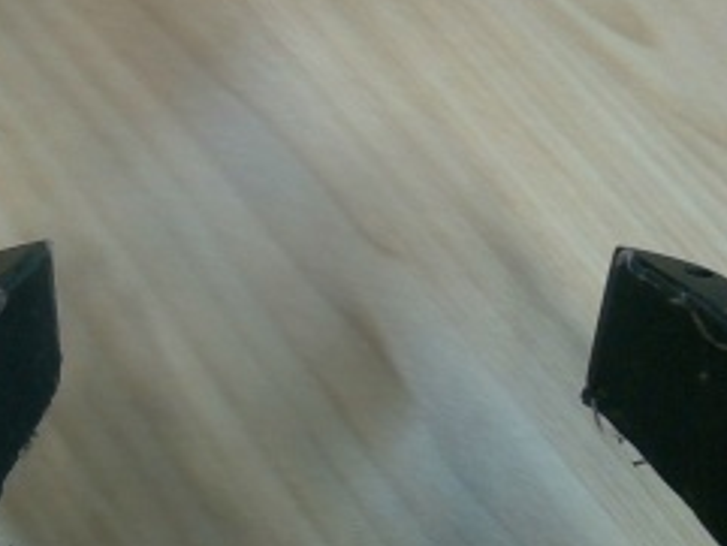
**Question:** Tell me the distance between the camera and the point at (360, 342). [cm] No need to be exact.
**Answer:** About 13 cm.

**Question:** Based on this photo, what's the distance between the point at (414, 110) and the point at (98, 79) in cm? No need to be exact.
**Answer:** It comes to 7 cm.

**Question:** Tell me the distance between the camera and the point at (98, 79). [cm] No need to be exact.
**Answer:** Estimated at 12 cm.

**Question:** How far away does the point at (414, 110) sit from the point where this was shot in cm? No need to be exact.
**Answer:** Approximately 15 cm.

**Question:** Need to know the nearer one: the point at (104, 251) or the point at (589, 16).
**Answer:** The point at (104, 251), by the look of it.

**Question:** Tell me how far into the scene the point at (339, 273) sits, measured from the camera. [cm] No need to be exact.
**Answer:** 13 cm.

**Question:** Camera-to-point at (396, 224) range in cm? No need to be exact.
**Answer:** Roughly 14 cm.

